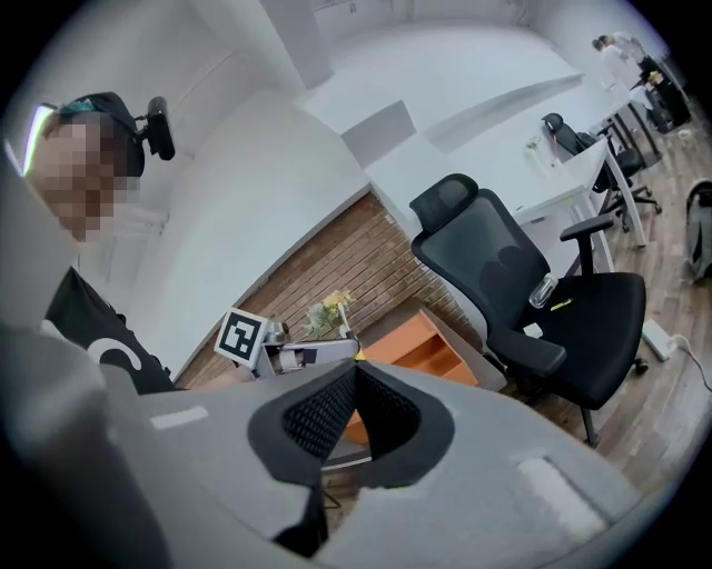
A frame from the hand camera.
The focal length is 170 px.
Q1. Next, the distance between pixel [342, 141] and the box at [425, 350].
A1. 36.6 inches

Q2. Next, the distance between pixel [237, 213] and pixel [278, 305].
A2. 27.5 inches

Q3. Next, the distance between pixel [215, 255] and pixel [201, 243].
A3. 8.6 inches

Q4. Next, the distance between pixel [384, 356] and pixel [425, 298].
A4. 26.5 inches

